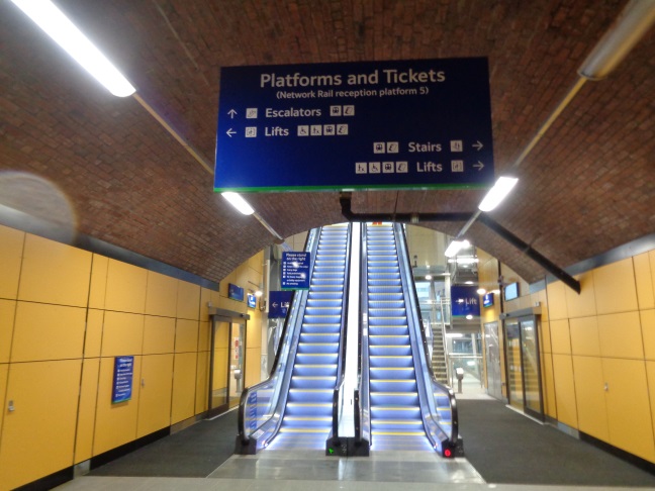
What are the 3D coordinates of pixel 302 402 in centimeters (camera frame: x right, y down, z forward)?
(-46, 293, 890)

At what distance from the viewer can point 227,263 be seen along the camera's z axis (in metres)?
10.8

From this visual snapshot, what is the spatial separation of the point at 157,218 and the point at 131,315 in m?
1.61

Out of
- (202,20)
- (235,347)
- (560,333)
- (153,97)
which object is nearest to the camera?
(202,20)

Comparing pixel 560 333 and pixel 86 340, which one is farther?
pixel 560 333

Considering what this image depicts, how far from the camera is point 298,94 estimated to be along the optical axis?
388 cm

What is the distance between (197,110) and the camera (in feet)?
16.6

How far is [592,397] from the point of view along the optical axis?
7.63 m

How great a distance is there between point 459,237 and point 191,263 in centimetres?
576

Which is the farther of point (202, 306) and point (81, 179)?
point (202, 306)

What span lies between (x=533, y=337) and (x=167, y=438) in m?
7.67

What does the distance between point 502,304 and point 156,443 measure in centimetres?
931

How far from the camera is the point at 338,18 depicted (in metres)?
3.83

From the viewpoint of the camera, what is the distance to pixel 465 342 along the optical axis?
24.7 metres

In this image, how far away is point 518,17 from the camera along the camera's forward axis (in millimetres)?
3695

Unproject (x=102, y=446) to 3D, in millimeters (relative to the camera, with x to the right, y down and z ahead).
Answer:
(-3057, 2728, 6500)

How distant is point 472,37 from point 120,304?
5.88 m

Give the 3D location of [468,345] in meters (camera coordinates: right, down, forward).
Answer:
(7.27, 5.13, 24.66)

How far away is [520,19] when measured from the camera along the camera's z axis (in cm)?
371

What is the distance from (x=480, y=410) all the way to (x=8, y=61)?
11.0m

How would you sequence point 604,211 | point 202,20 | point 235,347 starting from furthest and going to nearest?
point 235,347 > point 604,211 > point 202,20

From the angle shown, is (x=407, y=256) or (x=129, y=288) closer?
(x=129, y=288)

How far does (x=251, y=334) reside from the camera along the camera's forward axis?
14305mm
